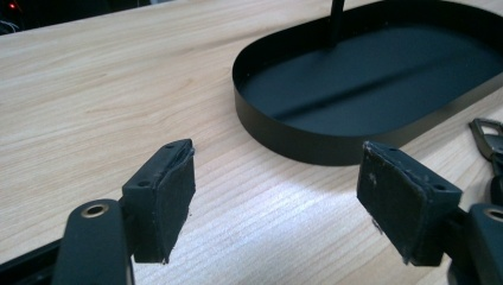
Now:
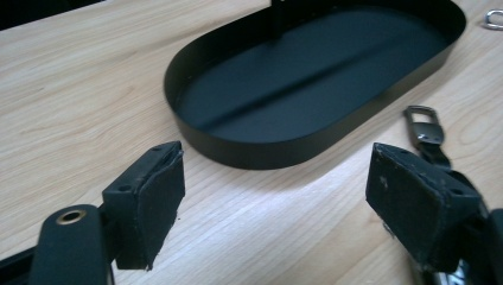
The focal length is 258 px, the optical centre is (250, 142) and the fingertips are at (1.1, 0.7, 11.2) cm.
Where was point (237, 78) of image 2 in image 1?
[295, 80]
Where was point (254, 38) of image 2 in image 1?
[310, 45]
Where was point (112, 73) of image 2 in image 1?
[170, 65]
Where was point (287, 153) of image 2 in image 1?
[354, 151]
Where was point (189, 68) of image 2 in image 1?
[248, 66]
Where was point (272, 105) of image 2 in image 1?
[332, 106]
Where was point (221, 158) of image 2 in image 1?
[283, 151]
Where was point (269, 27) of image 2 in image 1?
[326, 36]
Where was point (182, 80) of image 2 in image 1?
[242, 76]
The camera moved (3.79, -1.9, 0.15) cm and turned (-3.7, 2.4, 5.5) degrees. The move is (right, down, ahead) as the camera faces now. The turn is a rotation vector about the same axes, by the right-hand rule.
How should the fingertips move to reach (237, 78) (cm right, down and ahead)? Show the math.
Same point in image 1: (295, 80)
Lens distortion: small
Without the rotation = (295, 80) rotated by (3.7, -2.4, -5.5) degrees = (278, 59)
Parallax in x = 278 - 237 = 41 px
Pixels from centre = 278 - 250 = 28 px
Depth = (focal length * move right - pixels from centre * move ahead) / parallax = (258 * 3.79 - 28 * 0.15) / 41 = (977.82 - 4.2) / 41 = 973.62 / 41 = 23.7 cm
Right of the camera = (x - centre x) * depth / focal length = (237 - 250) * 23.7 / 258 = -1.2 cm
Down from the camera = (y - centre y) * depth / focal length = (78 - 142) * 23.7 / 258 = -5.9 cm
Offset = (right, down, depth) - fingertips = (-1.2, -5.9, 23.7) - (1.1, 0.7, 11.2) = (-2.3, -6.6, 12.5) cm
Between the fingers? no
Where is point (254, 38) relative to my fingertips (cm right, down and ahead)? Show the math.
Same point in image 1: (310, 45)
Lens distortion: small
Without the rotation = (310, 45) rotated by (3.7, -2.4, -5.5) degrees = (290, 21)
Parallax in x = 290 - 254 = 36 px
Pixels from centre = 290 - 250 = 40 px
Depth = (focal length * move right - pixels from centre * move ahead) / parallax = (258 * 3.79 - 40 * 0.15) / 36 = (977.82 - 6) / 36 = 971.82 / 36 = 27.0 cm
Right of the camera = (x - centre x) * depth / focal length = (254 - 250) * 27.0 / 258 = 0.4 cm
Down from the camera = (y - centre y) * depth / focal length = (38 - 142) * 27.0 / 258 = -10.9 cm
Offset = (right, down, depth) - fingertips = (0.4, -10.9, 27.0) - (1.1, 0.7, 11.2) = (-0.7, -11.6, 15.8) cm
Between the fingers? no
